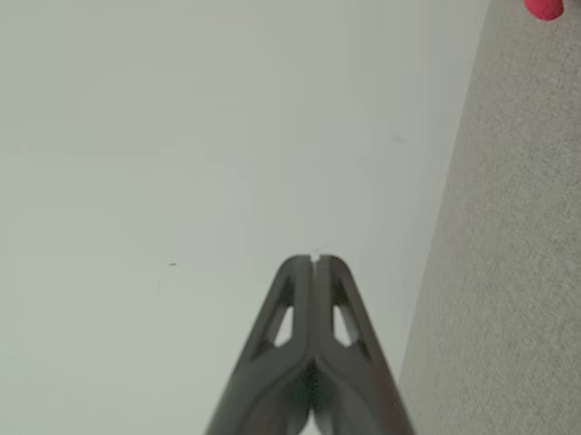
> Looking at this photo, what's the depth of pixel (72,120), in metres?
0.518 metres.
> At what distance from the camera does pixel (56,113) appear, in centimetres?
51.4 centimetres.
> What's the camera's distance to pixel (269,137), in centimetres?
53.6 centimetres.
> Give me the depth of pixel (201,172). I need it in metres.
0.546 metres.
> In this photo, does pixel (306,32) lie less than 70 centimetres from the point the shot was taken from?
Yes.
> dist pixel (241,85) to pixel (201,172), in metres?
0.092 metres.
